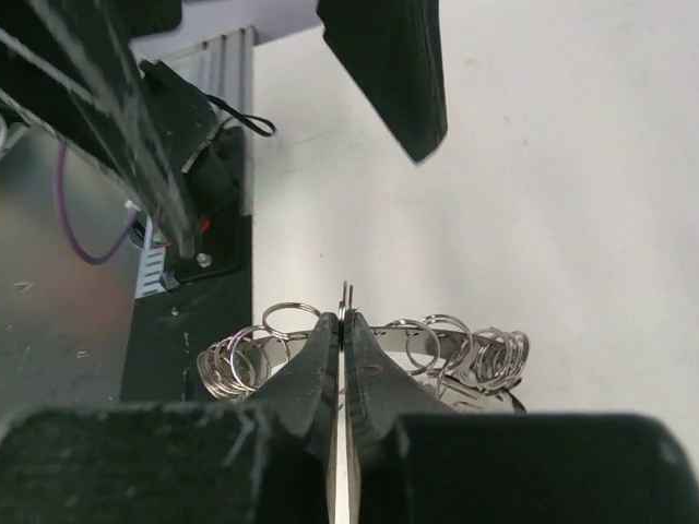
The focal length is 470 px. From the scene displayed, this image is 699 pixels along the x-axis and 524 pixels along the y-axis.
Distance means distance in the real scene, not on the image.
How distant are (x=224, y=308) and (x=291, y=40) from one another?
38.6 centimetres

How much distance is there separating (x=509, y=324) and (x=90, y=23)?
1.060ft

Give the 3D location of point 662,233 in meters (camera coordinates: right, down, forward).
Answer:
(0.238, -0.022, 0.357)

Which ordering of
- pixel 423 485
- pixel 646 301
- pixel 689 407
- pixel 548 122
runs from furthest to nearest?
pixel 548 122
pixel 646 301
pixel 689 407
pixel 423 485

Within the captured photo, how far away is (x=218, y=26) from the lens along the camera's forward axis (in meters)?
0.67

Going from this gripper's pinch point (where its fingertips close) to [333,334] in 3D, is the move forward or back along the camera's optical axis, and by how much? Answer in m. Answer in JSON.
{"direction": "back", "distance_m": 0.027}

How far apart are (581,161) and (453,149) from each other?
0.371ft

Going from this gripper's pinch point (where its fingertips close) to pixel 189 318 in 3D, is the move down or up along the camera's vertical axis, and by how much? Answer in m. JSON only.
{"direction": "down", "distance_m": 0.033}

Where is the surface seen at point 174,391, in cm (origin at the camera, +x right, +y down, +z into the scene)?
(-15.0, 11.0, 39.9)

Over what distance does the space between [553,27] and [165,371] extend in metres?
0.52

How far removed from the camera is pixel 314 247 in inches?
17.22

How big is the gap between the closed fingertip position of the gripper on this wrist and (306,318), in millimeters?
258

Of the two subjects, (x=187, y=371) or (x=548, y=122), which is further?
(x=548, y=122)

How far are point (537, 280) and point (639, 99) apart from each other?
0.684 ft

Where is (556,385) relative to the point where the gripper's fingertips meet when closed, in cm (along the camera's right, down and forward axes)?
(14.3, 6.6, 17.2)

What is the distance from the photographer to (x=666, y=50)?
1.466 ft

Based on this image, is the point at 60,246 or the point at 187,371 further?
the point at 60,246

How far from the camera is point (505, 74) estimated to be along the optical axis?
48.7cm

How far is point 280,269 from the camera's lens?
1.429ft

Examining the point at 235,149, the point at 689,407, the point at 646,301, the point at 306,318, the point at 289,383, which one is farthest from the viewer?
the point at 235,149

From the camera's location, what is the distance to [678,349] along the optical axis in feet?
1.02

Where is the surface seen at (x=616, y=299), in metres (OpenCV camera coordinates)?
(0.193, 0.027, 0.340)

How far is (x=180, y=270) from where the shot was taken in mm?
460

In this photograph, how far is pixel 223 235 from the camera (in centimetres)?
46.9

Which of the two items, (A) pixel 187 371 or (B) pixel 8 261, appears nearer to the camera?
(A) pixel 187 371

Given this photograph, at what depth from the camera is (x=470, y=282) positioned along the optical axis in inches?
14.91

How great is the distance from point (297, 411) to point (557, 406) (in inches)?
11.48
